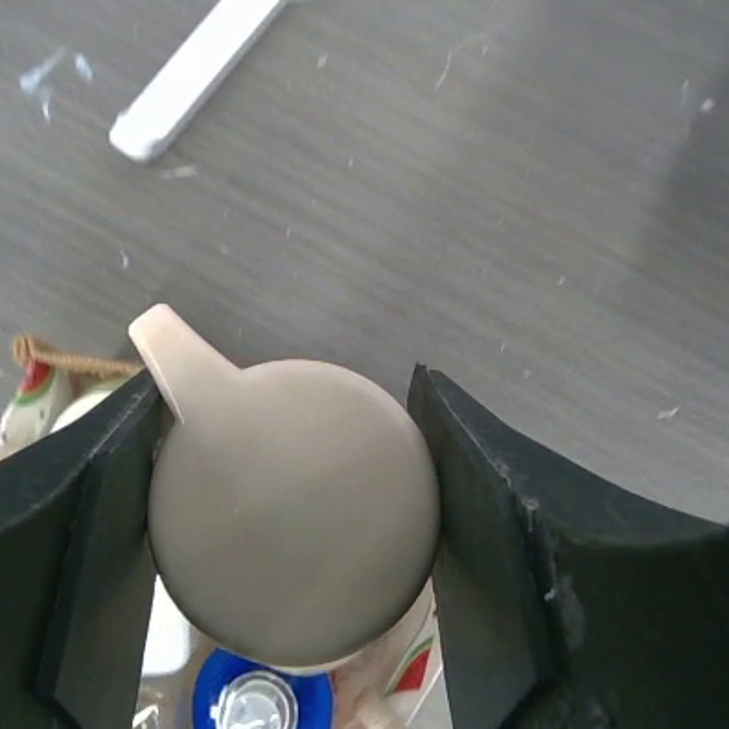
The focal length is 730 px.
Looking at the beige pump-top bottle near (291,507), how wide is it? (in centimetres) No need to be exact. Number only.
5
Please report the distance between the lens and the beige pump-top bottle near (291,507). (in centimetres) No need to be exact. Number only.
12
